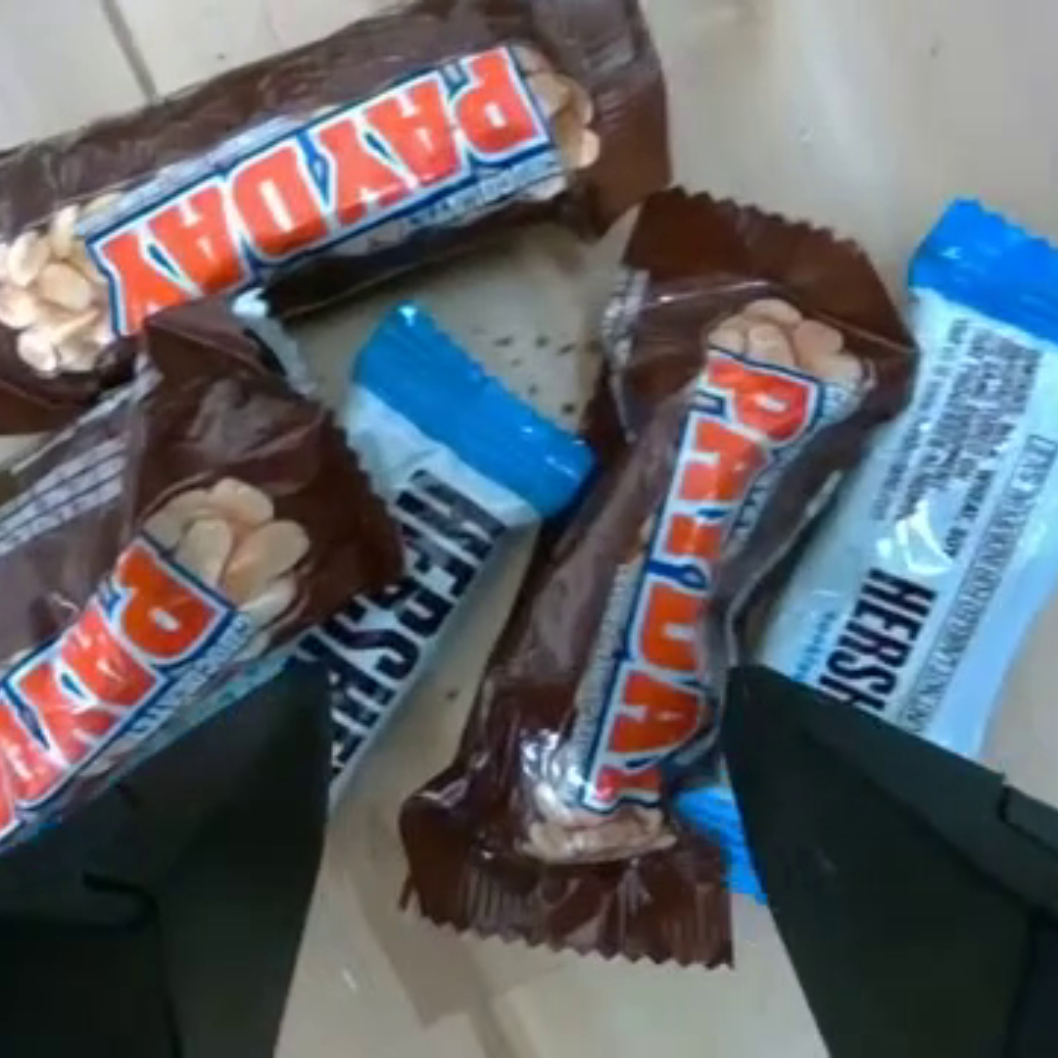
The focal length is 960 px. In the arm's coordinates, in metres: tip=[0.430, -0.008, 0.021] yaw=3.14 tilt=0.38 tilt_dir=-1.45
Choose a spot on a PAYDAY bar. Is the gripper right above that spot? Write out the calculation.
PAYDAY bar: at (677, 615)
Where the gripper would land: (534, 704)
Gap right in the image ≈ 0.016 m
Gap up in the image ≈ 0.011 m
Image right, in the arm's axes = (cos(yaw), sin(yaw)) = (cos(3.14), sin(3.14)) = (-1.000, 0.002)
Image up, in the arm's axes = (-sin(yaw), cos(yaw)) = (-0.002, -1.000)
Move = gap right × image right + gap up × image up = 0.016 × (-1.000, 0.002) + 0.011 × (-0.002, -1.000) = (-0.016, -0.011) m
New position = tip + move = (0.430, -0.008) + (-0.016, -0.011) = (0.414, -0.019) m
Distance to move = √((-0.016)² + (-0.011)²) = 0.019 m
Lined up (within 0.02 m)? 0.019 < 0.02, so yes
